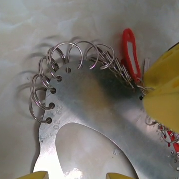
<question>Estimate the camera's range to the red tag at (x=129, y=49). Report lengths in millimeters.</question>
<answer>183 mm.</answer>
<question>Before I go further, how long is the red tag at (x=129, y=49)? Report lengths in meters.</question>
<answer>0.047 m.</answer>
